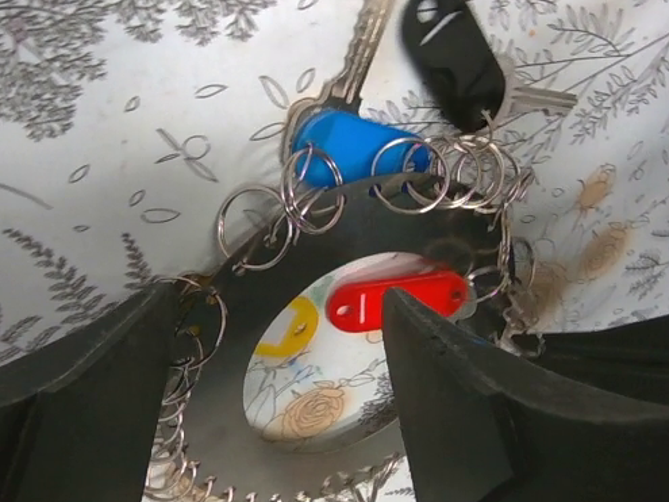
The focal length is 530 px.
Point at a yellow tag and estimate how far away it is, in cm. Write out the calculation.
Pixel: (299, 334)
Opposite edges: (274, 356), (312, 305)
Size in pixels = √((312 - 274)² + (356 - 305)²) = 64 px
Actual size ≈ 2.2 cm
Distance from the camera = focal length · actual size / size in pixels = 530 · 2.2 / 64 = 18.2 cm
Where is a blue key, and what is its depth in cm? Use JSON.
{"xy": [350, 138], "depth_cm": 14.8}
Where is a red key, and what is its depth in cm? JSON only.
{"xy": [353, 305], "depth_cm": 18.1}
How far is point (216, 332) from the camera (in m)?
0.160
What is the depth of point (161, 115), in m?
0.130
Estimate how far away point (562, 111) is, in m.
0.184
